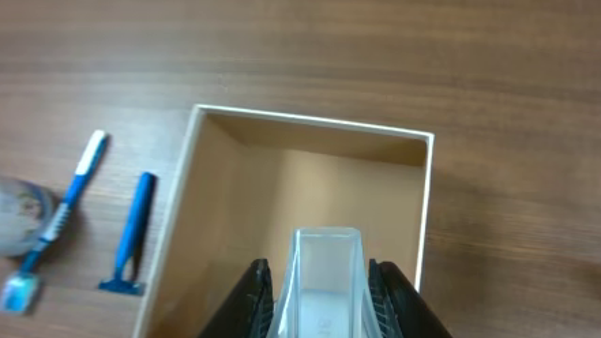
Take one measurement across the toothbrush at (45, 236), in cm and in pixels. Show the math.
True span: about 18.9 cm
Edges: (8, 312), (99, 130)
Span in pixels = sqrt((99 - 8)^2 + (312 - 130)^2) = 203 px
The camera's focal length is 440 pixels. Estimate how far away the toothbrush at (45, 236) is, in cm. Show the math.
Depth = focal length * true span / span in pixels = 440 * 18.9 / 203 = 41.0 cm
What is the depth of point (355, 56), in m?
0.46
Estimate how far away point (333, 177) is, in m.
0.42
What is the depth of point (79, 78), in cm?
49.1
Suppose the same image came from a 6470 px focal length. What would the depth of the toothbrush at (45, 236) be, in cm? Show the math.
Depth = focal length * true span / span in pixels = 6470 * 18.9 / 203 = 602.4 cm
